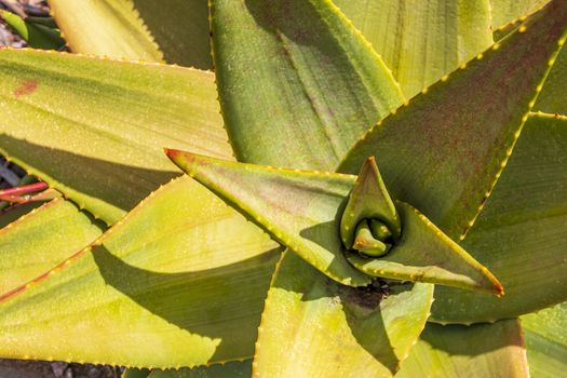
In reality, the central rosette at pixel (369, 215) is 4.0 centimeters wide.
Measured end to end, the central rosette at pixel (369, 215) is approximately 7.0 centimeters.
